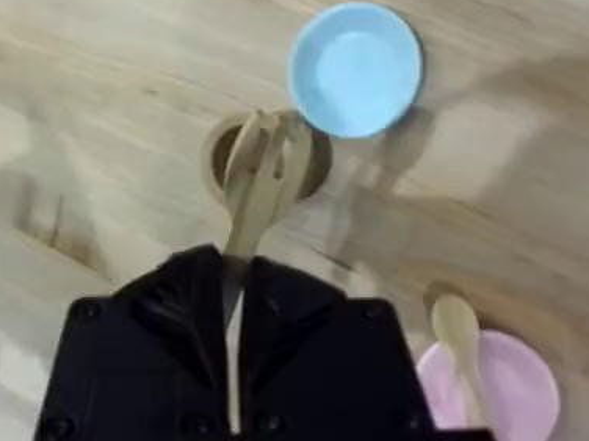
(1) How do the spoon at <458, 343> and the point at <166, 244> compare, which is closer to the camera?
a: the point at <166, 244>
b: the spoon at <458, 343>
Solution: b
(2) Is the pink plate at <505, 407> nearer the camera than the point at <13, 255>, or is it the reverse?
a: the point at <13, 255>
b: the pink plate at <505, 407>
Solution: b
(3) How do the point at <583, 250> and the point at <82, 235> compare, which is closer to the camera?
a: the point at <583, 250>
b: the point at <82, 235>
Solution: a
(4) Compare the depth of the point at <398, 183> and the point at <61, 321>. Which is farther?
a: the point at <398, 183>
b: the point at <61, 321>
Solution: b
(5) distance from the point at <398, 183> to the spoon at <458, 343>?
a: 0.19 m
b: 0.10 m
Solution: b
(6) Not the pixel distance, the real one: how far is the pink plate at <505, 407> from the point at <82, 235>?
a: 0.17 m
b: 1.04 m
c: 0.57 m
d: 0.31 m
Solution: d
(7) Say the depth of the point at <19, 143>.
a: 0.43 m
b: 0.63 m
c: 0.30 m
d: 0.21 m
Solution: a
